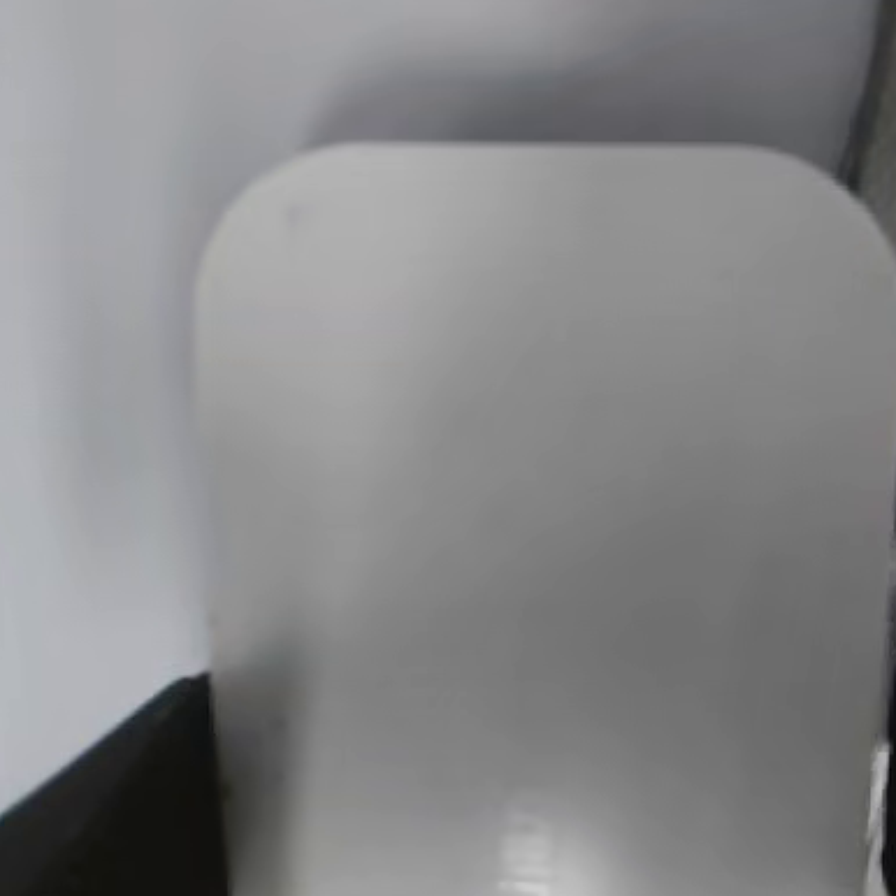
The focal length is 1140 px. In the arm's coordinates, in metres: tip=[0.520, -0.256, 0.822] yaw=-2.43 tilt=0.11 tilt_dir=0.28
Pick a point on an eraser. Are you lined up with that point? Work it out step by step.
Eraser: pixel (551, 595)
Spot straight below the gripper: (556, 744)
Gap right in the picture ~ 0.000 m
Gap up in the picture ~ 0.023 m
Picture right, in the arm's axes = (cos(yaw), sin(yaw)) = (cos(-2.43), sin(-2.43)) = (-0.757, -0.653)
Picture up, in the arm's axes = (-sin(yaw), cos(yaw)) = (0.653, -0.757)
Move = gap right * picture right + gap up * picture up = 0.000 * (-0.757, -0.653) + 0.023 * (0.653, -0.757) = (0.015, -0.017) m
New position = tip + move = (0.520, -0.256) + (0.015, -0.017) = (0.535, -0.273) m
Length of the move = sqrt(0.015**2 + (-0.017)**2) = 0.023 m
Lined up (within 0.02 m)? 0.023 >= 0.02, so no
